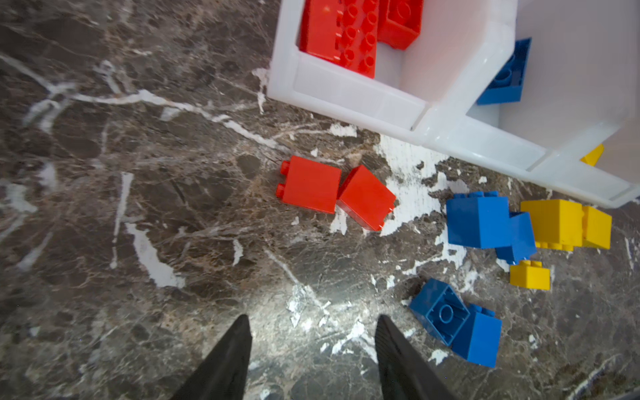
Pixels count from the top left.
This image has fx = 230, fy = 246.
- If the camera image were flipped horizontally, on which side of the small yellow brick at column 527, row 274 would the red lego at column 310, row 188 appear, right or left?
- right
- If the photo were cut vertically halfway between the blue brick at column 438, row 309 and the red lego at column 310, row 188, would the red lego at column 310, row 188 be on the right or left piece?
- left
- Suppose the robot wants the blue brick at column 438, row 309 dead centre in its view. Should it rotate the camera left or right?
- right
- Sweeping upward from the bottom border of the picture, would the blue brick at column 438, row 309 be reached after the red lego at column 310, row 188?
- no
